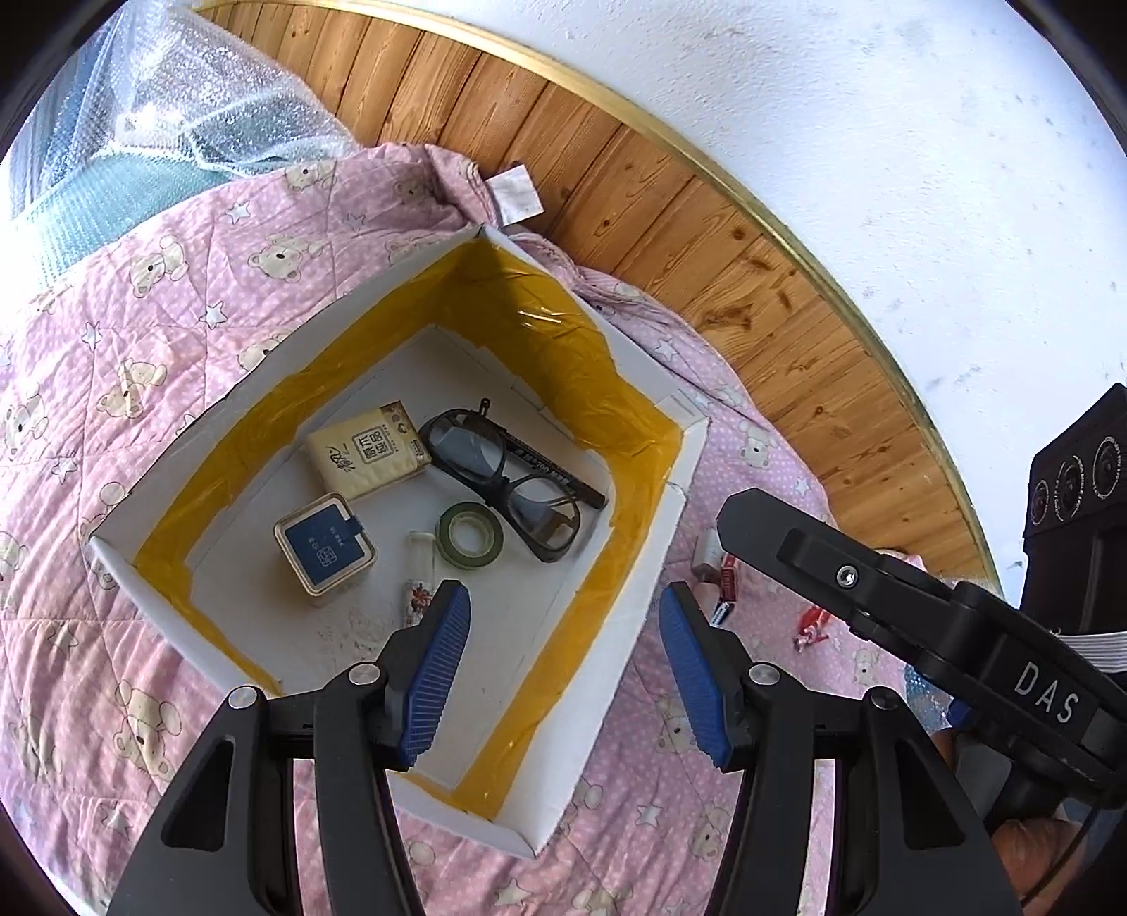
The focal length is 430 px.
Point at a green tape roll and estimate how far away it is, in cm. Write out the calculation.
Location: (463, 513)
Edge pixels: (464, 502), (475, 568)
Span in the image = sqrt((475 - 464)^2 + (568 - 502)^2) = 67 px
True span: about 4.8 cm
Depth = focal length * true span / span in the image = 430 * 4.8 / 67 = 30.8 cm
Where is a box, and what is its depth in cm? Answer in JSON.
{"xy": [463, 323], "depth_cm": 34.5}
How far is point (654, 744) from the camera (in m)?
0.30
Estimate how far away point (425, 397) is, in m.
0.33
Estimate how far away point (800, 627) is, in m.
0.46
